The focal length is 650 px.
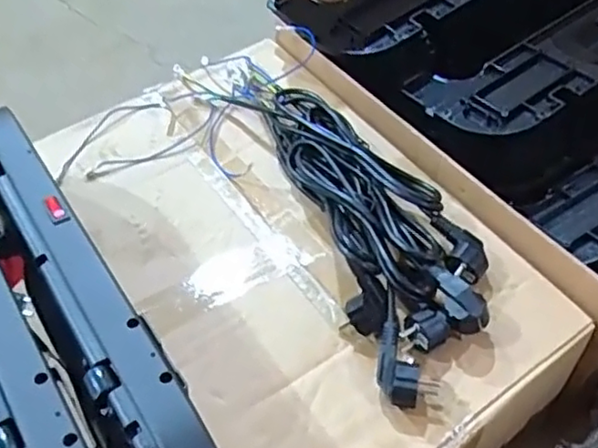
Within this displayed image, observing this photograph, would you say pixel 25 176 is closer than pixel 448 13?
Yes

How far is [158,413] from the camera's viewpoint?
1.353 feet

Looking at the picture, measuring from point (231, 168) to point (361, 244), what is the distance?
208 millimetres

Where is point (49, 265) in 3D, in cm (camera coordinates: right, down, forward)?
(-18.2, 3.0, 48.7)

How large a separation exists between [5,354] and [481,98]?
0.559 metres

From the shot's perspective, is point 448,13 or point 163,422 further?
point 448,13

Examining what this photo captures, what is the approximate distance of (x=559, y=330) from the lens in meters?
0.560

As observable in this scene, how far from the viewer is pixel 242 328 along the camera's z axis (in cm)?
60.1

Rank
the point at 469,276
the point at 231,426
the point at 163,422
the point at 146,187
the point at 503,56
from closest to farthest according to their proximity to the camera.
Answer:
the point at 163,422
the point at 231,426
the point at 469,276
the point at 146,187
the point at 503,56

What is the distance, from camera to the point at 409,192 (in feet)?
2.084

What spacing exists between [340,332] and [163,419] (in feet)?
0.710

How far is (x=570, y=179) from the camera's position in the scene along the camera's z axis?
0.741 meters

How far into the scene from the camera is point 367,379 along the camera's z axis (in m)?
0.556

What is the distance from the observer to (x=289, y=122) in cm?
72.8

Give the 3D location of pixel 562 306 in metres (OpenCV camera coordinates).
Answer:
(0.237, 0.074, 0.574)

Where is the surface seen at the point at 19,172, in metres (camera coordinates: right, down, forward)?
(-0.230, -0.042, 0.550)

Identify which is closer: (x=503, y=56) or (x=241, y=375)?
(x=241, y=375)

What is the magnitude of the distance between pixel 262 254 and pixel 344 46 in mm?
291

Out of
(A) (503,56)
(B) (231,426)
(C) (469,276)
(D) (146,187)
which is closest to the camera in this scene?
(B) (231,426)

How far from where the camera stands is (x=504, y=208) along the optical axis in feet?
2.064

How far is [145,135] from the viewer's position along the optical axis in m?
0.761

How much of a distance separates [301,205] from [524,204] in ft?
0.842

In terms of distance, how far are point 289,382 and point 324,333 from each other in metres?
0.054
